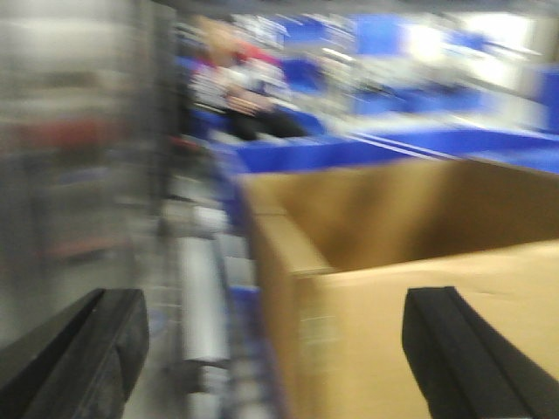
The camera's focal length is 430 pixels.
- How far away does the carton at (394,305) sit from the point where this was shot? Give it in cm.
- roughly 26.4 cm
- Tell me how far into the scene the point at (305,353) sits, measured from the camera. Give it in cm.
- roughly 29.5 cm
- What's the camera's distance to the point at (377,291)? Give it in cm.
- roughly 25.7 cm
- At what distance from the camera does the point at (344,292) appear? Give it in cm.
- roughly 25.2 cm
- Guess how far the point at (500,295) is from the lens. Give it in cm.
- roughly 28.9 cm
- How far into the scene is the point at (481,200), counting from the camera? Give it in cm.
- roughly 56.7 cm
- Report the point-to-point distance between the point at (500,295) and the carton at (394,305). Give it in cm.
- roughly 8.1 cm
